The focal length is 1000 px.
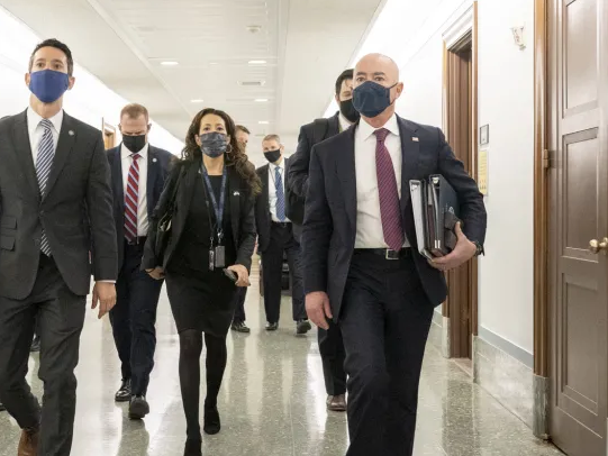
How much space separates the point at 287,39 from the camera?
32.9ft

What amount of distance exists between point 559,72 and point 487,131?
143 cm

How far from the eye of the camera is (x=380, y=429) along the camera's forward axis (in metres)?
3.60

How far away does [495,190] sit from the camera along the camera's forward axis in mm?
6227

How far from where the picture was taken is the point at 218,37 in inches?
398

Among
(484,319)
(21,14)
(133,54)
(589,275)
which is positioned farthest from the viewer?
(133,54)

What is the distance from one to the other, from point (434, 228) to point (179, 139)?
23707 millimetres

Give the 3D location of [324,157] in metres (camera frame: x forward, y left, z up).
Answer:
(3.64, -0.07, 0.25)

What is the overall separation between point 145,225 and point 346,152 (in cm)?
214

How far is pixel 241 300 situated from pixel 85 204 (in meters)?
4.50

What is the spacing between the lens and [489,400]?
19.9 feet

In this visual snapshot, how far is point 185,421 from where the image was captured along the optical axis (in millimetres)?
4803

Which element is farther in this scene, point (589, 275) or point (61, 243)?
point (589, 275)

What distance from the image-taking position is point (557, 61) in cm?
499

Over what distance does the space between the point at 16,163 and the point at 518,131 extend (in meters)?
3.05

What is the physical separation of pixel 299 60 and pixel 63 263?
8.22 meters

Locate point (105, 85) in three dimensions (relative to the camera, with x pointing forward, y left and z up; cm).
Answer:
(1404, 285, 205)

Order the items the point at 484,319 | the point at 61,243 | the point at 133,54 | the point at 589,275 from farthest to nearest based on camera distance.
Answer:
1. the point at 133,54
2. the point at 484,319
3. the point at 589,275
4. the point at 61,243

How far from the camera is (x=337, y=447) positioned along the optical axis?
480cm

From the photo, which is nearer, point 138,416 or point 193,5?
point 138,416

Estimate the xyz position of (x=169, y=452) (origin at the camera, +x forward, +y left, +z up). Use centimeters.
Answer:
(459, 62, -103)

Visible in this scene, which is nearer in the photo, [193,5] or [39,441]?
[39,441]

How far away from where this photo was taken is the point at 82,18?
28.0 ft
